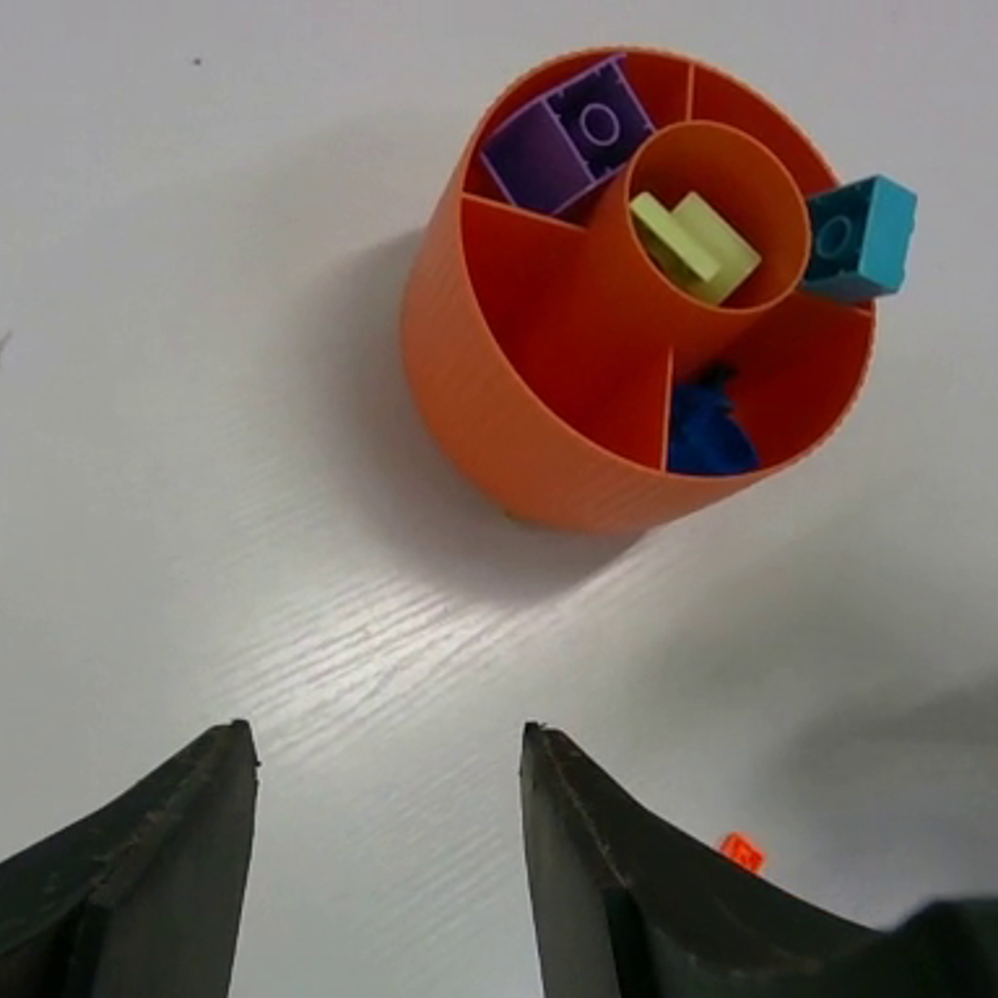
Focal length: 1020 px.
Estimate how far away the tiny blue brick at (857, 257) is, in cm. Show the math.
Physical size: about 3.6 cm
Edges: (853, 303), (864, 181)
Size in pixels = sqrt((864 - 853)^2 + (303 - 181)^2) = 122 px
Depth = focal length * physical size / size in pixels = 1020 * 3.6 / 122 = 30.1 cm
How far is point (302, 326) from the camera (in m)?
0.38
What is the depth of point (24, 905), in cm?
8.2
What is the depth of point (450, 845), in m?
0.36
